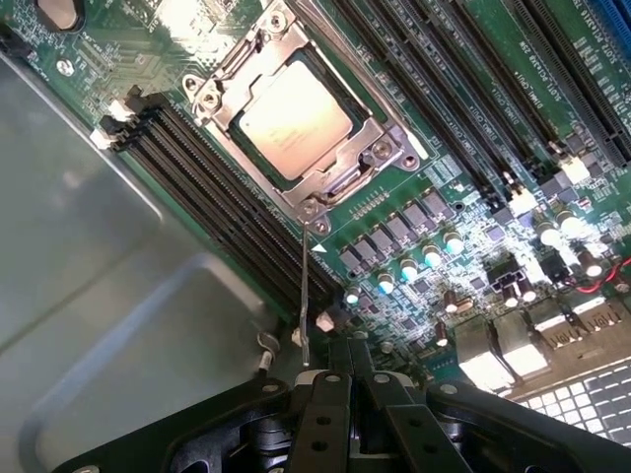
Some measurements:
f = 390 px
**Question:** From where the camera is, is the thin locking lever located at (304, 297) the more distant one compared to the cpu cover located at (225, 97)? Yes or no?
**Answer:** Yes.

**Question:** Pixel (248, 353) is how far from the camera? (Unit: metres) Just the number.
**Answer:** 0.214

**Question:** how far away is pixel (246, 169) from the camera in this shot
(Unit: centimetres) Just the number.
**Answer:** 19.7

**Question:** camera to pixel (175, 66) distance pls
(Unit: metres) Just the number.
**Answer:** 0.182

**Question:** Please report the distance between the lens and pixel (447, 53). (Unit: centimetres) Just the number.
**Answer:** 15.2

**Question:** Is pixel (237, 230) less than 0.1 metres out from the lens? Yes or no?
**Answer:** No.

